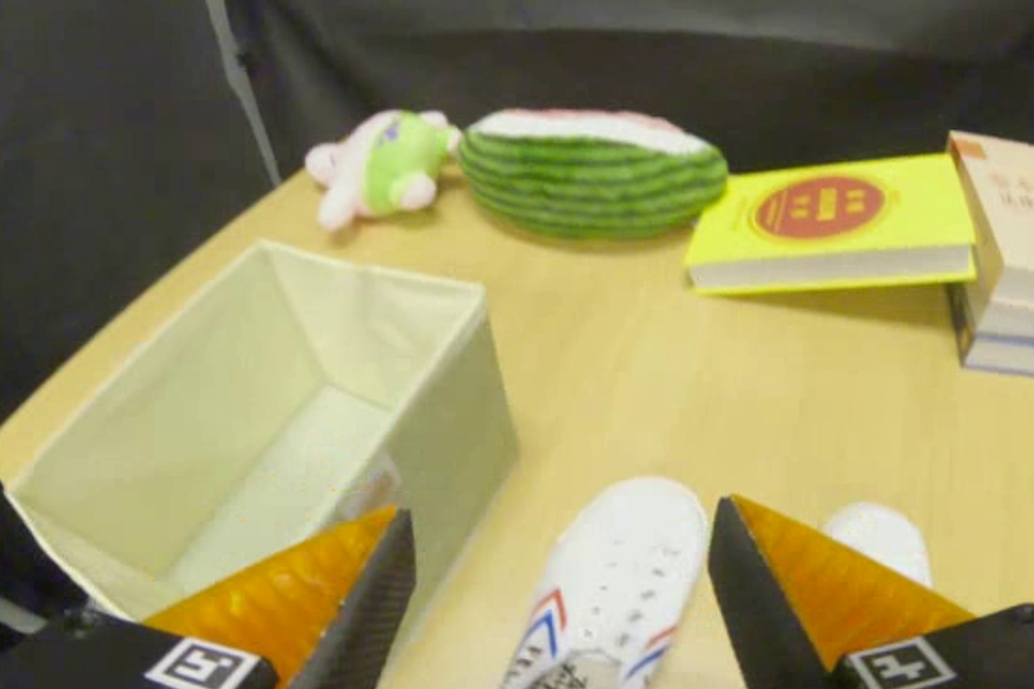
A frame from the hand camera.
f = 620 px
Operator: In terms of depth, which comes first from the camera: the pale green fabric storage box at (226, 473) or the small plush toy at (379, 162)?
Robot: The pale green fabric storage box.
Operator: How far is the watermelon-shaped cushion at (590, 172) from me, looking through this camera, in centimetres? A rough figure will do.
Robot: Approximately 59 cm.
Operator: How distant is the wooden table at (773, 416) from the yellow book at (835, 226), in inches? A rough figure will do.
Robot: Approximately 8 in.
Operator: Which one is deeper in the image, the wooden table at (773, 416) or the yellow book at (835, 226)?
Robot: The yellow book.
